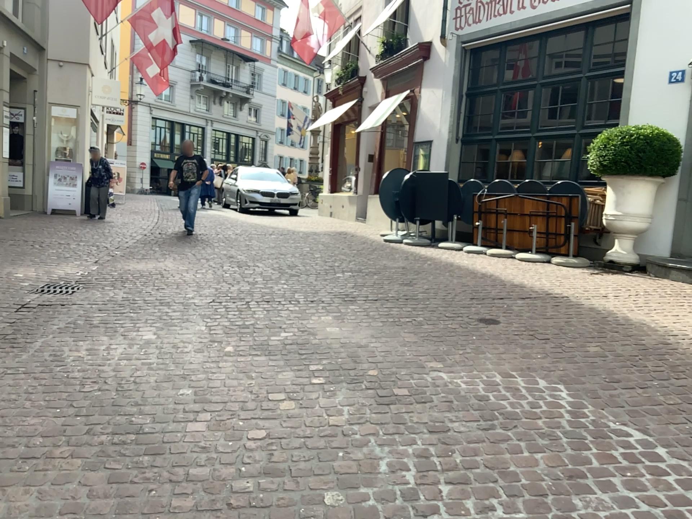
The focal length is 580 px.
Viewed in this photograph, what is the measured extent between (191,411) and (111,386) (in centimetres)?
59

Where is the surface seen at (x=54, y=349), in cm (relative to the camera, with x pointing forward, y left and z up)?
(377, 186, -58)

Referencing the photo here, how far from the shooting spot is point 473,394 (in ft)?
10.3

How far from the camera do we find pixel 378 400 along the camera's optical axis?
307cm

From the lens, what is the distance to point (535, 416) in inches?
114

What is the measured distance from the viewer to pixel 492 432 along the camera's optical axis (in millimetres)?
2730

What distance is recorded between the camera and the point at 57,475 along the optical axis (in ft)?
7.67

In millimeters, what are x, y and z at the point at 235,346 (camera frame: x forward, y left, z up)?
(3896, 708, -580)

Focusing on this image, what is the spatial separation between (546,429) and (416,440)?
0.64 m

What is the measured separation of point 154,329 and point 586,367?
2.96 m

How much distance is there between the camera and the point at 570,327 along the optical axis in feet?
14.7

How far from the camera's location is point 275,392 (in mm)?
3160

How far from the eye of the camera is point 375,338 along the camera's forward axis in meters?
4.14

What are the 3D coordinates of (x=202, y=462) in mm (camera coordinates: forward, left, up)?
(2457, 584, -859)

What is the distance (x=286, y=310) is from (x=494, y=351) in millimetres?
1754

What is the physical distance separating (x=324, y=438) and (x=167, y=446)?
70 cm

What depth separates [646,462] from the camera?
8.15 feet
